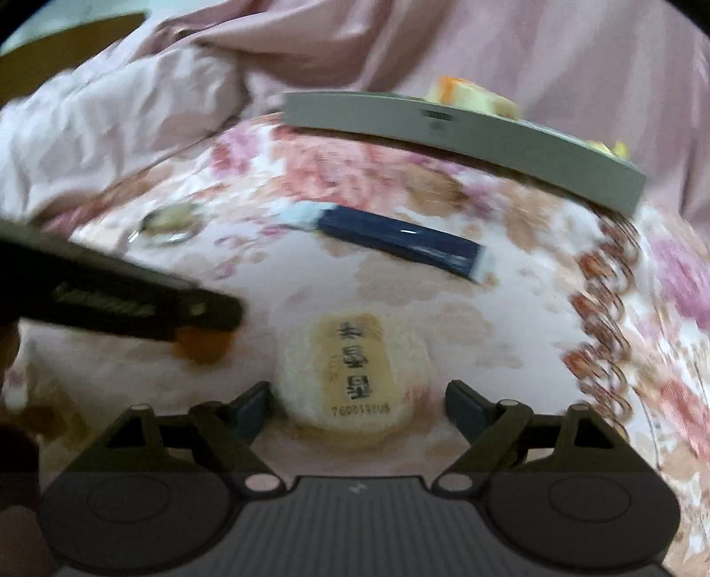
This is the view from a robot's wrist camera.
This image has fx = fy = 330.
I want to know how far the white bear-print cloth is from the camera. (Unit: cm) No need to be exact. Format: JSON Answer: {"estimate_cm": null}
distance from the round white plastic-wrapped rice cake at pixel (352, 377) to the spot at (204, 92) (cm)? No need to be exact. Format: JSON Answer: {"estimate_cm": 47}
